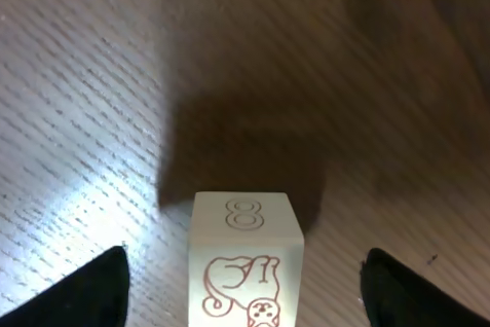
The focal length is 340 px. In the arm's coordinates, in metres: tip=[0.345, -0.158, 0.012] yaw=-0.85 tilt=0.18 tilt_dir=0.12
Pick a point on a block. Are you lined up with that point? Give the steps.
Block: pixel (247, 244)
Where the gripper would land: (242, 265)
Gap right in the image ~ 0.001 m
Gap up in the image ~ 0.013 m
Image right, in the arm's axes = (cos(yaw), sin(yaw)) = (cos(-0.85), sin(-0.85)) = (0.660, -0.751)
Image up, in the arm's axes = (-sin(yaw), cos(yaw)) = (0.751, 0.660)
Move = gap right * image right + gap up * image up = 0.001 * (0.660, -0.751) + 0.013 * (0.751, 0.660) = (0.010, 0.008) m
New position = tip + move = (0.345, -0.158) + (0.010, 0.008) = (0.355, -0.150) m
Distance to move = sqrt(0.010**2 + 0.008**2) = 0.013 m
Lined up (within 0.02 m)? 0.013 < 0.02, so yes
